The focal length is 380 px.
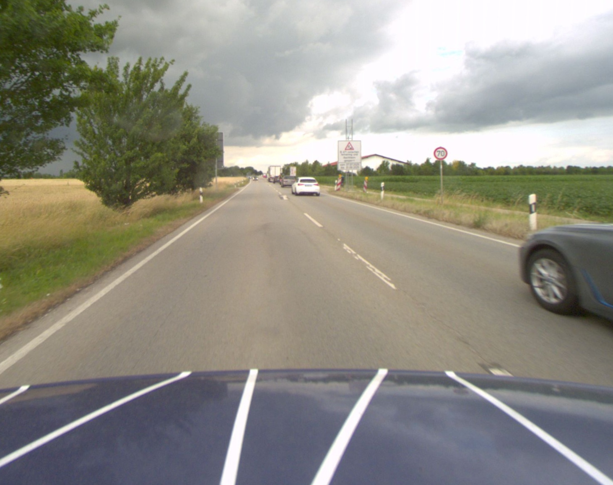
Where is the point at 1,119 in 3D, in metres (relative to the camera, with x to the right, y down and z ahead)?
(-5.10, -2.00, 5.53)

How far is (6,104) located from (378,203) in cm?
1706

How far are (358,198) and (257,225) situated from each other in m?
13.2

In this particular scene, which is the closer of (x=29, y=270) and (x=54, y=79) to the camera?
(x=54, y=79)

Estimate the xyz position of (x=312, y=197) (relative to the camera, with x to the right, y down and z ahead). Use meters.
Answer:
(0.39, -3.17, 27.03)

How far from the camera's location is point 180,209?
16451mm

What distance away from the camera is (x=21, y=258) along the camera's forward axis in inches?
266

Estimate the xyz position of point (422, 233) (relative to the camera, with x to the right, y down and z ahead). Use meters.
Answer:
(3.21, -0.32, 11.40)

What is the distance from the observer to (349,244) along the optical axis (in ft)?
30.3

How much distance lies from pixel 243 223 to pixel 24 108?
24.8ft

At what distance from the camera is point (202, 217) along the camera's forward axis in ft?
49.1

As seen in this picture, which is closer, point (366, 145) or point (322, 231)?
point (322, 231)

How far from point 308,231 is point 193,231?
136 inches

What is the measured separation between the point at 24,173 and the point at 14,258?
164cm

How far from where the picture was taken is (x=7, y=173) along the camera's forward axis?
6.25 metres

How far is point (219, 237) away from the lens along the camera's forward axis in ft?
33.4

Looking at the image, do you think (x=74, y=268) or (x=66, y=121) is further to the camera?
(x=66, y=121)

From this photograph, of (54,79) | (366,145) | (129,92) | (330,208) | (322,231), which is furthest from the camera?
(366,145)

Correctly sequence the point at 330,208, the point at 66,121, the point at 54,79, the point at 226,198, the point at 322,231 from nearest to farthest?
the point at 54,79
the point at 66,121
the point at 322,231
the point at 330,208
the point at 226,198

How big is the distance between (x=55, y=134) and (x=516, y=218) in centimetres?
1416

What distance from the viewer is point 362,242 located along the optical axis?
9.78 metres

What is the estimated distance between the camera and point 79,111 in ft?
21.6

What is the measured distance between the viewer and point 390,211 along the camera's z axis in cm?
1806
